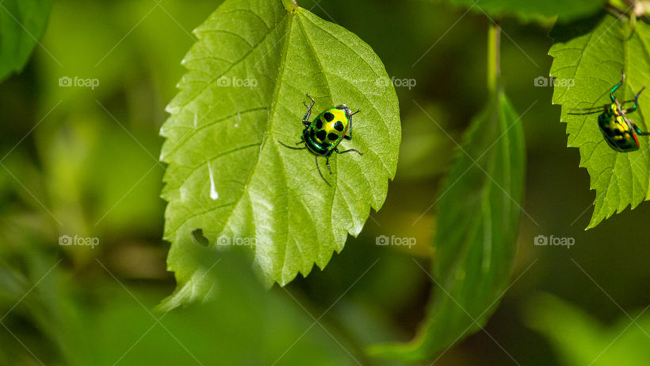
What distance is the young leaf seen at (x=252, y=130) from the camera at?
Roughly 0.199 m

